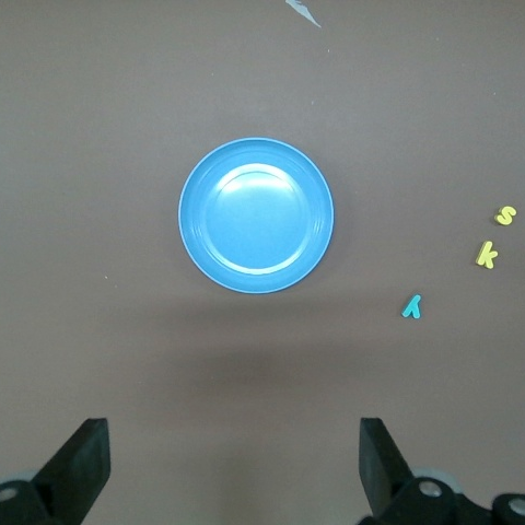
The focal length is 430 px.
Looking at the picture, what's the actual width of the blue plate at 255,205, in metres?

0.197

